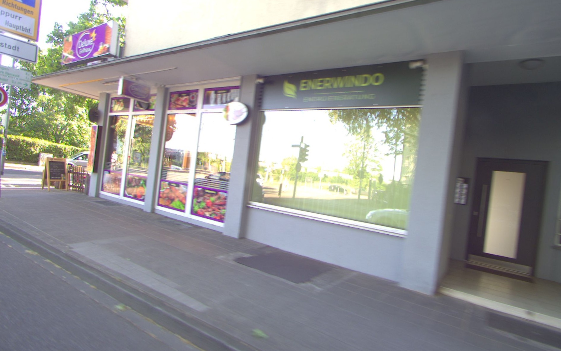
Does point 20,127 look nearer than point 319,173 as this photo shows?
No

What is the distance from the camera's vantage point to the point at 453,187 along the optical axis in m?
4.67

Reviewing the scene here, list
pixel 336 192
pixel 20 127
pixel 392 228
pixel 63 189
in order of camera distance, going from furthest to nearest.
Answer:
pixel 20 127
pixel 63 189
pixel 336 192
pixel 392 228

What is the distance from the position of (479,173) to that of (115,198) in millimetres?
9376

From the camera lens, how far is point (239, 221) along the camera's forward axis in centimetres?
619

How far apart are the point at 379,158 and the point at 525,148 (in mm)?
2896

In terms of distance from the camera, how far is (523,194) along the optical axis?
590 cm

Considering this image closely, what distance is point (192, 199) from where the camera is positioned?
726 cm

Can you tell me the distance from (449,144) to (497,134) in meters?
2.81

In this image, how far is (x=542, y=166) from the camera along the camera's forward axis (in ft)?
18.9

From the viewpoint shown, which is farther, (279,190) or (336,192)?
(279,190)

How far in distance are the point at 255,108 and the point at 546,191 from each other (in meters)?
5.60

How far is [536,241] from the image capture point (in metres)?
5.71

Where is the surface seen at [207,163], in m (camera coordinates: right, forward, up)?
(-2.88, 12.34, 0.44)

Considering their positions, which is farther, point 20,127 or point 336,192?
point 20,127

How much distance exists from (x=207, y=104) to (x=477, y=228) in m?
6.21

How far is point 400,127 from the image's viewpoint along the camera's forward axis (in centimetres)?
526

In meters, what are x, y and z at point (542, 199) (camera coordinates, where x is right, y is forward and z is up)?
(4.79, 5.72, -0.42)

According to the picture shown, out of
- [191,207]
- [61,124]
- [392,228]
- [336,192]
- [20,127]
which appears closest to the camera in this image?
[392,228]

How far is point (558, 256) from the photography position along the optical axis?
5445 mm

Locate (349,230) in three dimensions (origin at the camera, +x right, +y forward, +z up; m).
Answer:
(1.12, 5.04, -0.85)

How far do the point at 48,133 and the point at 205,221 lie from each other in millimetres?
28128

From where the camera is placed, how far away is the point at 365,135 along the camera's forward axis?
5.58 meters
